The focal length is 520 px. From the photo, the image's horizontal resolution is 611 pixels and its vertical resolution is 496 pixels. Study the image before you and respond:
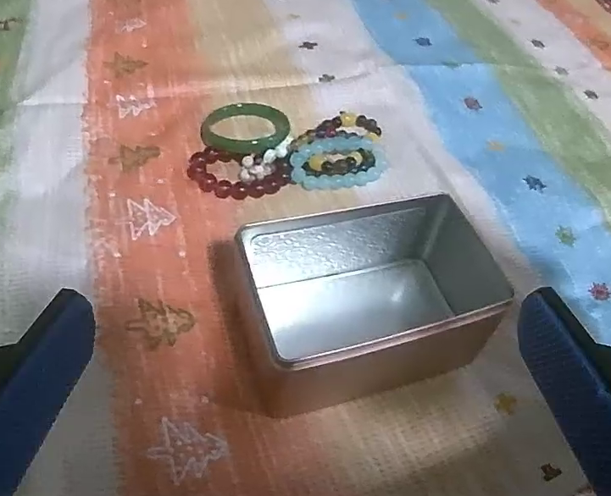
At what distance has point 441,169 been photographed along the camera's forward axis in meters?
0.432

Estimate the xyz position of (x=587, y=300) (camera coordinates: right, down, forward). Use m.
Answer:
(0.219, 0.049, 0.365)

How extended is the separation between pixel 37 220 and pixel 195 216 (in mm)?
116

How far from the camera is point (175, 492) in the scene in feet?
0.818

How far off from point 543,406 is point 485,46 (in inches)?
17.58

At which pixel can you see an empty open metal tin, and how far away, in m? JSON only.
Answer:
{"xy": [370, 301], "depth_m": 0.344}

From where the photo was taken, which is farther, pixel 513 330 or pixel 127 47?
pixel 127 47

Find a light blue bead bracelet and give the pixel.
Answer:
(341, 163)

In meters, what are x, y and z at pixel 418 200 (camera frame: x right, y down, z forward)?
(0.071, -0.029, 0.321)

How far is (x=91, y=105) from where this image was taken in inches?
16.43

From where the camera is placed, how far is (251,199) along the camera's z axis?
1.269 feet

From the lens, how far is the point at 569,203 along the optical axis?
42.6cm

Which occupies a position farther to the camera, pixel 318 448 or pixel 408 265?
pixel 408 265

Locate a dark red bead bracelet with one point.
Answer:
(224, 176)

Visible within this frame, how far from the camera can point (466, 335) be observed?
0.931ft

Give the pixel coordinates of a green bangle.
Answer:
[245,129]

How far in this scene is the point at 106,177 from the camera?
37.4cm

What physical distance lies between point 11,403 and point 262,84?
434 mm

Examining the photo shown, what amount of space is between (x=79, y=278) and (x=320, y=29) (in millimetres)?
383

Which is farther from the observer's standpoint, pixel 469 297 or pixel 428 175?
pixel 428 175

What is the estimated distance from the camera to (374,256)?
0.350m
